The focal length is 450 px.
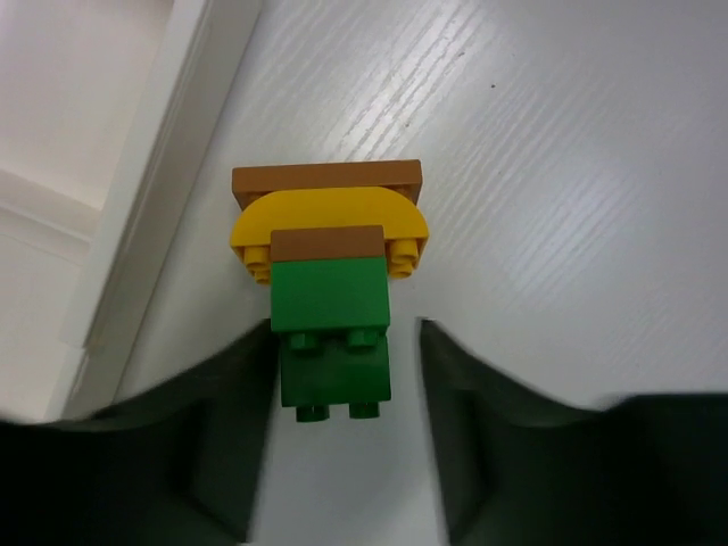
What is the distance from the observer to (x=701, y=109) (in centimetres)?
17.5

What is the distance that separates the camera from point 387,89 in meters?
0.169

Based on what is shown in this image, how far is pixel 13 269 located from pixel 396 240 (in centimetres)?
15.2

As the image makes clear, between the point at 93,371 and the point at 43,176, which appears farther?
the point at 43,176

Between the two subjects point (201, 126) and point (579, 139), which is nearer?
point (201, 126)

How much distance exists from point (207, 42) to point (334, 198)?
2.15 inches

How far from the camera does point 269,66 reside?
0.165 m

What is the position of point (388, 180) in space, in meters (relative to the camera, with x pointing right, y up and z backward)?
(0.006, 0.030, -0.142)

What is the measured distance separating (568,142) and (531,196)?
2.5 cm

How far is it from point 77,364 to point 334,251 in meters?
0.079

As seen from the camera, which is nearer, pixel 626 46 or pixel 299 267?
pixel 299 267

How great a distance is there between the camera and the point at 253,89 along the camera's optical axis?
0.547ft

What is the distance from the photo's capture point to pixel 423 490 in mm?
198

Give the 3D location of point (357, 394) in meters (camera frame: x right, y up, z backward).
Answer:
(-0.003, -0.035, -0.128)

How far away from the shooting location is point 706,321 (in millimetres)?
191

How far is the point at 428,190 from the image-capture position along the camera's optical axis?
6.93 inches

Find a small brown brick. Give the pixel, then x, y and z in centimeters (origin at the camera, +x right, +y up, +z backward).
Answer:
(328, 241), at (-1.1, 0.9, -12.5)

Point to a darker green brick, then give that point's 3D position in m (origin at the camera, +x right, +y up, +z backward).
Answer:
[337, 381], at (-0.009, -0.031, -0.129)

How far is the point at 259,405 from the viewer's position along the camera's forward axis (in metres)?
0.116
